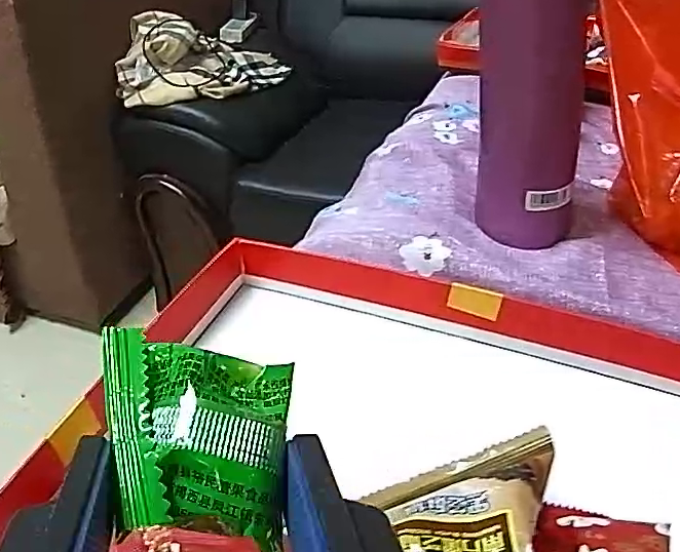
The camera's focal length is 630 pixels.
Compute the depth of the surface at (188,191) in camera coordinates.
I'd say 4.3 feet.
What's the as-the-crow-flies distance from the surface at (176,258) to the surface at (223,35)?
My estimate is 1.9 feet.
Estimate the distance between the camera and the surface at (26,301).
Looks like 4.9 feet.
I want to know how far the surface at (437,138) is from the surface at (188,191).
It comes to 3.0 feet.
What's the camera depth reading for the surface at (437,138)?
About 1.6 feet from the camera.
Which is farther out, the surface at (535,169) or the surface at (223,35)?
the surface at (223,35)
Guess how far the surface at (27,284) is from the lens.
Its depth is about 4.7 feet.
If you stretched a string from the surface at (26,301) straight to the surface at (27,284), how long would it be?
About 0.2 feet.
